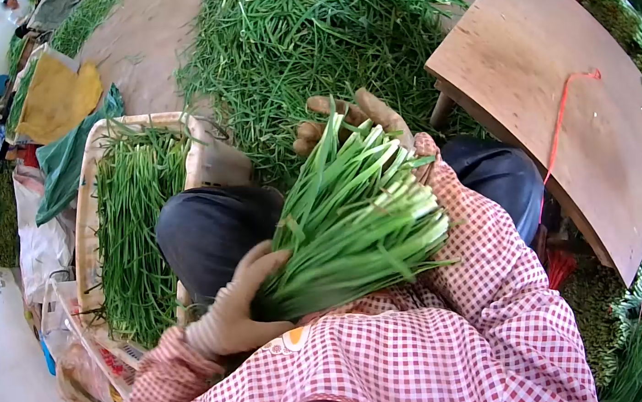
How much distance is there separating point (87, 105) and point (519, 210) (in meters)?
1.830

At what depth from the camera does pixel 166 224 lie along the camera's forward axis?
38.8 cm

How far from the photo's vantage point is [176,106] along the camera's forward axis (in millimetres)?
952

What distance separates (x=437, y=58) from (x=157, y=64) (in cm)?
116.9

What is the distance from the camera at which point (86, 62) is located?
1.173 meters

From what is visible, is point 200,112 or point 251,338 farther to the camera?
point 200,112

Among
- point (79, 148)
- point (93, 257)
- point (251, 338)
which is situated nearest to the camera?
point (251, 338)

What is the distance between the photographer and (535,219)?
1.029 ft

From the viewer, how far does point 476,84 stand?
366mm

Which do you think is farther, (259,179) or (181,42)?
(181,42)

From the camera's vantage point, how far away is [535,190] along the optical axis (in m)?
0.304

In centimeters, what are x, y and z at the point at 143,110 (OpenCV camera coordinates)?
(-76.5, -40.6, 100.5)

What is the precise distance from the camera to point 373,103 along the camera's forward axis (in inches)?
11.28

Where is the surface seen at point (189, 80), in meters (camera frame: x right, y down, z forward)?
(-0.513, -0.487, 0.952)

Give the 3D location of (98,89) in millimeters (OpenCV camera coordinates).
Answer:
(-1201, -634, 1093)

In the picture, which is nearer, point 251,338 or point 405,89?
point 251,338

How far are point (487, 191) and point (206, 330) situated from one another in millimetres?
410

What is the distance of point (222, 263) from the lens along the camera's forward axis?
404 millimetres

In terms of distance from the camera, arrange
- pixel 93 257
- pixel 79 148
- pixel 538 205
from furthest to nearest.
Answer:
pixel 79 148
pixel 93 257
pixel 538 205

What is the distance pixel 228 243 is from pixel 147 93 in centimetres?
102.3

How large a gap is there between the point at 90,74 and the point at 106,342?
1.499 meters

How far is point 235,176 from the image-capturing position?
775 mm

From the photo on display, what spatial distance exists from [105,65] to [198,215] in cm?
148.6
